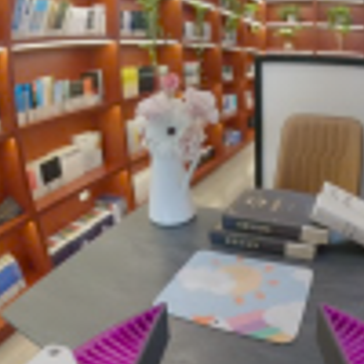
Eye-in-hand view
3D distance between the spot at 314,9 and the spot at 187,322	16 feet
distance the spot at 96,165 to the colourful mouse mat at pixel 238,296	6 feet
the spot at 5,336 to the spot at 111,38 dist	6 feet
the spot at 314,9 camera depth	13 feet
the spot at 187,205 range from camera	3 feet
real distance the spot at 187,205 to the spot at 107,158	5 feet
